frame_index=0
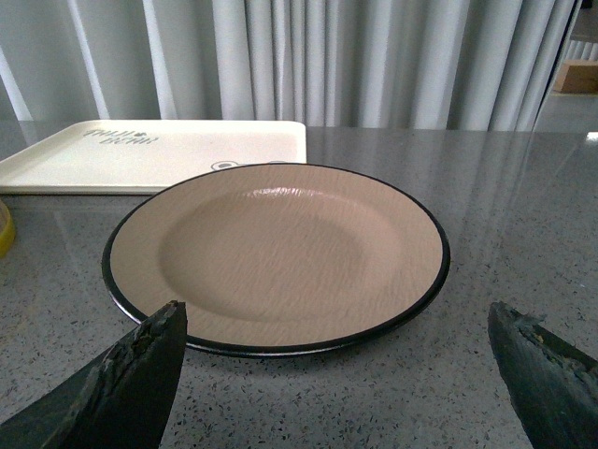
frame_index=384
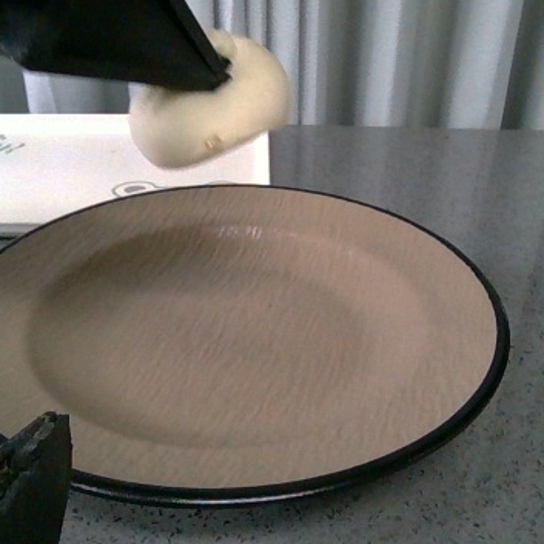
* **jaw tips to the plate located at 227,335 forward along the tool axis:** 16.1 centimeters
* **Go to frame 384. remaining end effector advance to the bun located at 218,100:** 17.5 centimeters
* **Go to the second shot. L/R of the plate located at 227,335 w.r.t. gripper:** left
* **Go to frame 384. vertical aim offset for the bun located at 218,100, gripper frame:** 1.4 centimeters up
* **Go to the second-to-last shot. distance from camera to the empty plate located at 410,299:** 19.5 centimeters
